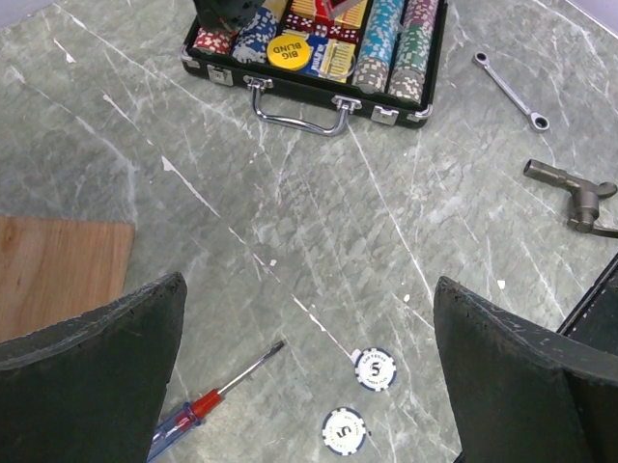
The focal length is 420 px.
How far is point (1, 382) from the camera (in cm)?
6.4
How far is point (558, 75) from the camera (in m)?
0.561
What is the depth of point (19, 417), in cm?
6.8
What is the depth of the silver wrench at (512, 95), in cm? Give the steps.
Actual size ≈ 13.7 cm
Edges: (475, 55), (545, 129)
Apparent size = √((545 − 475)² + (129 − 55)²) = 102 px
Depth = focal length × actual size ÷ apparent size = 420 × 13.7 ÷ 102 = 56.4 cm
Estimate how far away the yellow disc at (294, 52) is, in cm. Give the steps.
Actual size ≈ 4.9 cm
Edges: (267, 52), (310, 52)
Apparent size = 310 − 267 = 43 px
Depth = focal length × actual size ÷ apparent size = 420 × 4.9 ÷ 43 = 47.9 cm
